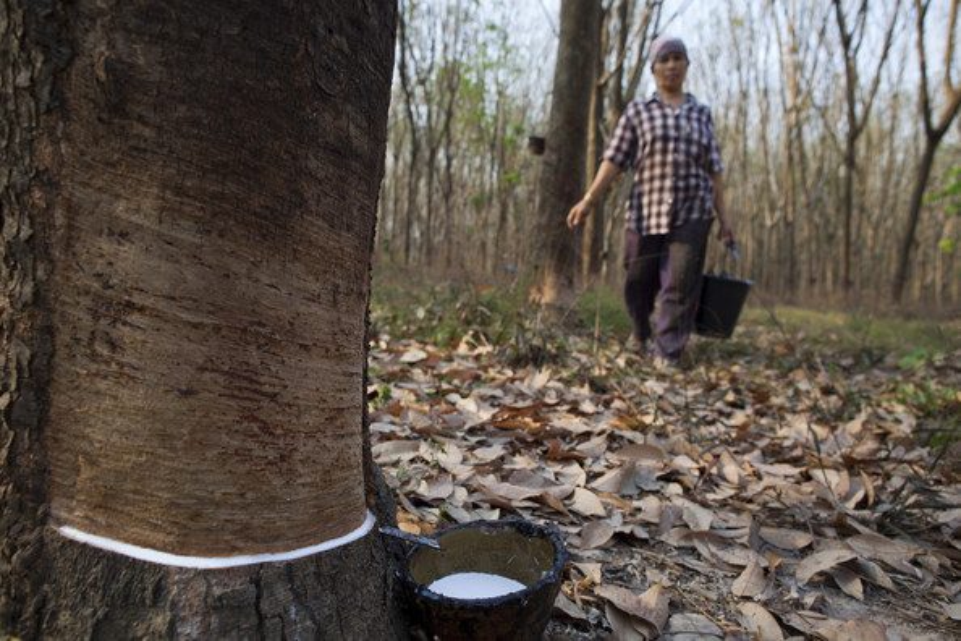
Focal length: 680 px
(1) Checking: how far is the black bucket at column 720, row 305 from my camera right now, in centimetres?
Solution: The black bucket at column 720, row 305 sits about 340.0 cm away.
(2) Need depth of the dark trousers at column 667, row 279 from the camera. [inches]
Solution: 125.2 in from the camera.
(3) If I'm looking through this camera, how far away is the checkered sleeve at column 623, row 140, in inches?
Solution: It's roughly 128.6 in from the lens.
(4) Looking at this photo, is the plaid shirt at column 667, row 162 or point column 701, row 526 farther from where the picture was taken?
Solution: The plaid shirt at column 667, row 162.
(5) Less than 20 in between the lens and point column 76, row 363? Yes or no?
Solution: No.
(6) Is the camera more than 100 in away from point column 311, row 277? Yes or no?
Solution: No.
